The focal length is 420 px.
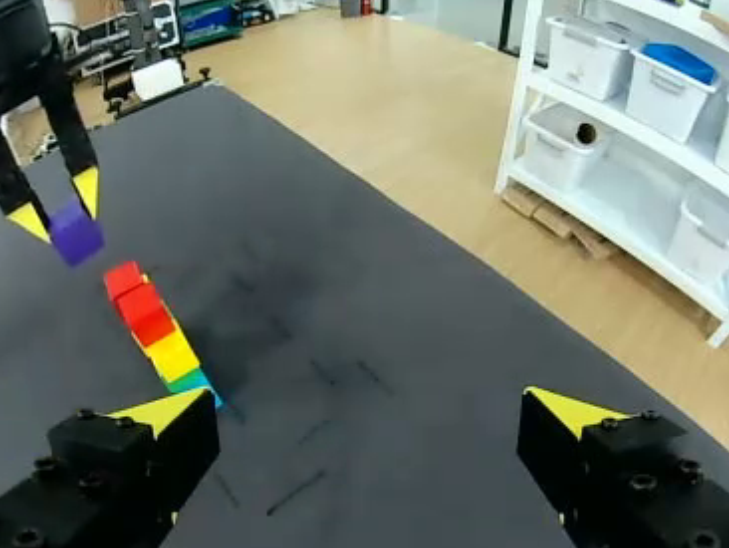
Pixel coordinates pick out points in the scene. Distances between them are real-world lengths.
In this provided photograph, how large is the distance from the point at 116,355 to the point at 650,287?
161.0cm

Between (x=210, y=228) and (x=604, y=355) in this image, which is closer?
(x=604, y=355)

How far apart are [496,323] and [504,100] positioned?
2291 mm

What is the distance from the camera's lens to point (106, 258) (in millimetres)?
470

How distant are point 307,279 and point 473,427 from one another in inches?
8.90

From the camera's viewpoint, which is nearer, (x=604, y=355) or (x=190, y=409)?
(x=190, y=409)

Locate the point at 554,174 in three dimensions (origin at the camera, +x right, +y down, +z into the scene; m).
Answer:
(0.710, -0.367, 1.434)

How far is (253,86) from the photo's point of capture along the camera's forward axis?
243.3 cm

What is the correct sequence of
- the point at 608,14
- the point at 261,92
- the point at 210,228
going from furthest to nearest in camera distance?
the point at 261,92, the point at 608,14, the point at 210,228

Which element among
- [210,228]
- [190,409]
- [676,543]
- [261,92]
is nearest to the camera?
[676,543]

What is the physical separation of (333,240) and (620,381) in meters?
0.348

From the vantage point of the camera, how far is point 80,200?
8.86 inches

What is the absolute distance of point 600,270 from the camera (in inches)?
54.27

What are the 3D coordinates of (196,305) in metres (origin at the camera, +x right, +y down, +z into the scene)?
(-0.178, 0.035, 0.423)

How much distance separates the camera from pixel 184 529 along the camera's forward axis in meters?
0.268

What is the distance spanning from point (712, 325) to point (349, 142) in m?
1.787

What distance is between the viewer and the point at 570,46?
1.110 metres

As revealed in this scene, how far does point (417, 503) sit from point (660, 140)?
1.251 meters

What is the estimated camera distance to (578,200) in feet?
4.587

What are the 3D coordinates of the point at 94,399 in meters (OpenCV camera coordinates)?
(-0.265, 0.127, 0.340)

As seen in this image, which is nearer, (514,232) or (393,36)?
(514,232)

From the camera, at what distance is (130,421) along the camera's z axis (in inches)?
3.08

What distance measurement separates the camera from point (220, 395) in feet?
1.161
